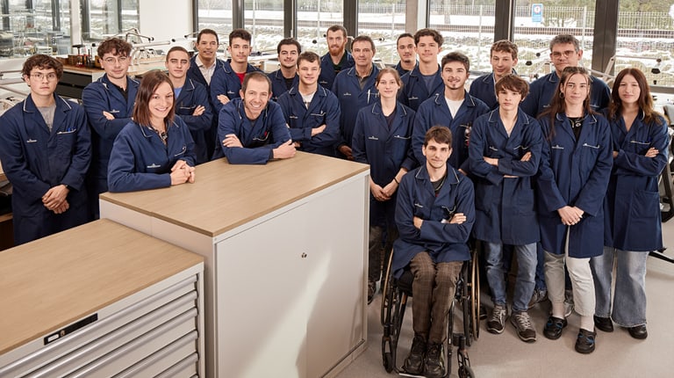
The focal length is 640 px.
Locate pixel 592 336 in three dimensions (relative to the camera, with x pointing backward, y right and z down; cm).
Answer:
(-346, 138, 79)

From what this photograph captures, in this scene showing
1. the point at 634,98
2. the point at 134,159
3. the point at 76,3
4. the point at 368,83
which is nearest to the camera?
the point at 134,159

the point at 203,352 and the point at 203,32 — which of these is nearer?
the point at 203,352

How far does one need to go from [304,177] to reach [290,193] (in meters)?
0.28

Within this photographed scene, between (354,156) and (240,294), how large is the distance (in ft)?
5.52

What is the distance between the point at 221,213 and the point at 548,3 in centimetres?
510

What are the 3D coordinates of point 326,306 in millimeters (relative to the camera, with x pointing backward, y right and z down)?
(-3002, -51, 549)

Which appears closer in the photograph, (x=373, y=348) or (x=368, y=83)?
(x=373, y=348)

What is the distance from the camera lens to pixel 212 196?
2676 millimetres

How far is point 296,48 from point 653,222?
8.80ft

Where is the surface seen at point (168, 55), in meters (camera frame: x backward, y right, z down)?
(-4.28, -1.13, -0.89)

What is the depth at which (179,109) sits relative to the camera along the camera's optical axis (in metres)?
4.28

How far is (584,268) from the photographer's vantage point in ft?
11.3

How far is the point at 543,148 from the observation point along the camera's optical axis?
11.1 feet

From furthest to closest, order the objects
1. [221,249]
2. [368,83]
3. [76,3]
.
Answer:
[76,3] → [368,83] → [221,249]

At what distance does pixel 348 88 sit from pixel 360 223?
60.7 inches

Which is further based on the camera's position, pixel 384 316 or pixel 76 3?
pixel 76 3

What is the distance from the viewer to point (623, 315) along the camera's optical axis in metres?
3.59

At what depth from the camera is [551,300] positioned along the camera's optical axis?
12.0 feet

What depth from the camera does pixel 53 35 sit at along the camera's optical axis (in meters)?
8.15

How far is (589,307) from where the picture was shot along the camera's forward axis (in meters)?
3.47

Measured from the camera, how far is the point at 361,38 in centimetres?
452

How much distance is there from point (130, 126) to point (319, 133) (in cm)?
148
